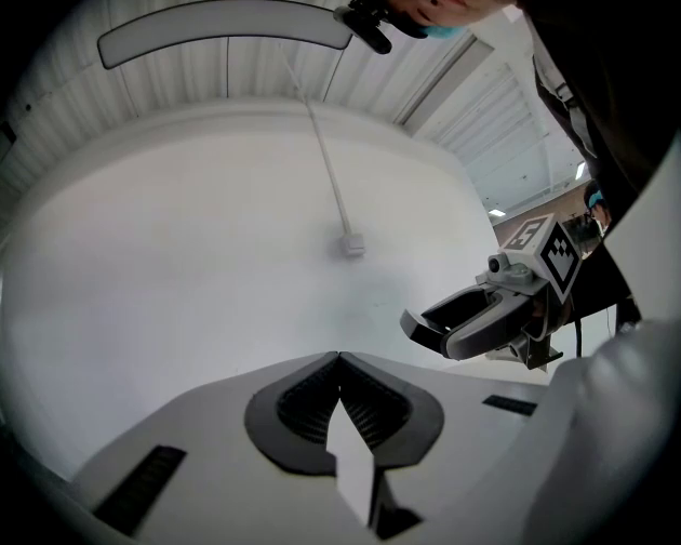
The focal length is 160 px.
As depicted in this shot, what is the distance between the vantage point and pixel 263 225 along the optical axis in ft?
1.854

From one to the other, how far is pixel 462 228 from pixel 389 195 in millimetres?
760

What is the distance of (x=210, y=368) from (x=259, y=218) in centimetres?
54.9

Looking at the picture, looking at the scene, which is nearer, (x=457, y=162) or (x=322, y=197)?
(x=322, y=197)

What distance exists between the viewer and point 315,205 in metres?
0.666

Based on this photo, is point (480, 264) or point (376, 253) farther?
point (480, 264)

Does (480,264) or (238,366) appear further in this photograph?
(480,264)

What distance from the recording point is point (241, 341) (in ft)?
1.494

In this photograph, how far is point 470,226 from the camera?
1.223 metres

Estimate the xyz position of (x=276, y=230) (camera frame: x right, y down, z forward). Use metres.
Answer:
(-0.241, -0.156, 0.579)

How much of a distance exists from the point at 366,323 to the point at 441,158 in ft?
6.258

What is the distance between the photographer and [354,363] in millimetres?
93

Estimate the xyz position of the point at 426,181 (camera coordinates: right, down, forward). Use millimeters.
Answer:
(662, -705, 1081)

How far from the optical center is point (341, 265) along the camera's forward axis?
646 mm

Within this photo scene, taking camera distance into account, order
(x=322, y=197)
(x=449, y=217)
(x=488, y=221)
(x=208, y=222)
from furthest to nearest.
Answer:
(x=488, y=221) > (x=449, y=217) > (x=322, y=197) > (x=208, y=222)

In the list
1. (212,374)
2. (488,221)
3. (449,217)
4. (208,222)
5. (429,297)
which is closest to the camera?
(212,374)

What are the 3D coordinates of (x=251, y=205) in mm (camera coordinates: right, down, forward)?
(-345, -259, 563)

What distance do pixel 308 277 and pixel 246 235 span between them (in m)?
0.273

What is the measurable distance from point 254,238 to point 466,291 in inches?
24.17

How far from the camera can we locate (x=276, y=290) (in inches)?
21.03

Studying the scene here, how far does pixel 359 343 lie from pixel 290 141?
1028 millimetres

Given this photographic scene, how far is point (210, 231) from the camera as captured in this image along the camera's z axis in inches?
19.15

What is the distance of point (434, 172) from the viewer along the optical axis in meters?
1.191
